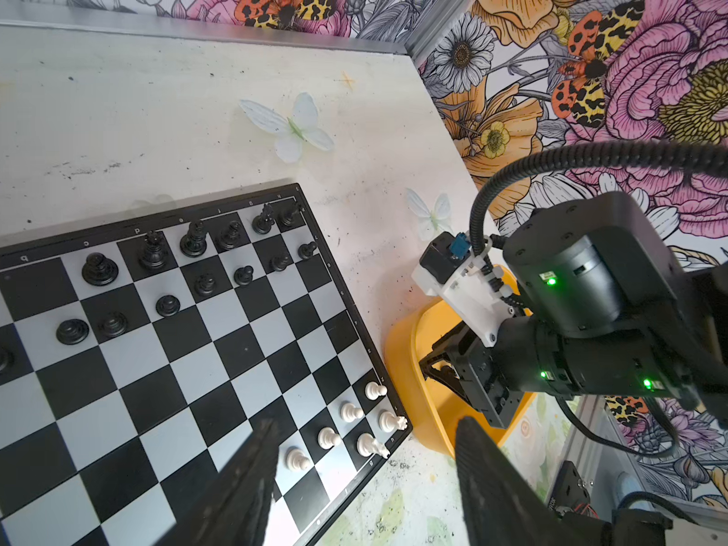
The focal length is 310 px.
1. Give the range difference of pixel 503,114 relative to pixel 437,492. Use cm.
22.4 cm.
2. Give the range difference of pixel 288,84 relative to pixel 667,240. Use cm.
-8.9 cm.
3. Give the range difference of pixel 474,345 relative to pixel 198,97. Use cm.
-7.2 cm.
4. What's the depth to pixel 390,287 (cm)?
40.1 cm.
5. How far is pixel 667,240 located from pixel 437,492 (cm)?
51.5 cm.
